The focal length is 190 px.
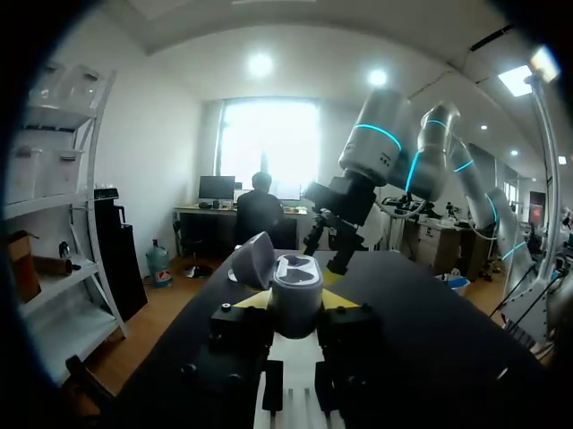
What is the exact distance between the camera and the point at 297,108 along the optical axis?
8.592 ft

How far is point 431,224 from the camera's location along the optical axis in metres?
1.520

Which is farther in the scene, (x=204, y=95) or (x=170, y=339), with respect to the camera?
(x=204, y=95)

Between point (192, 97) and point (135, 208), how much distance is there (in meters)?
1.809

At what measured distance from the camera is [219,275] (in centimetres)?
47.8

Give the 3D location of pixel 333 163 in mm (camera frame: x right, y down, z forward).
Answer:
(583, -849, 2746)

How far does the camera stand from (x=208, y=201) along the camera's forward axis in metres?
2.542

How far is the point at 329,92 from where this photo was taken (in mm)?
2366

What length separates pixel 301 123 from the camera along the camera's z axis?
2.659 m

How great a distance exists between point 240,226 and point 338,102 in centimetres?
248.6

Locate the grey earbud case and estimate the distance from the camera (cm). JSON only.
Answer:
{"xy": [295, 278], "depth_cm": 8.8}

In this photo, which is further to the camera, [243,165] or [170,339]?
[243,165]

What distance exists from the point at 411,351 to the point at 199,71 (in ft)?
9.638

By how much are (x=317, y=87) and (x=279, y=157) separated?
124.5 cm

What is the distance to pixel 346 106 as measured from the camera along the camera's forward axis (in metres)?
2.605

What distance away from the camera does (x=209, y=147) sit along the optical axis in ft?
8.734

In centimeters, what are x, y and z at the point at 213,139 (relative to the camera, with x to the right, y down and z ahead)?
(-131.3, -127.2, 264.2)

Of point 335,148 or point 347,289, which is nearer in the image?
point 347,289
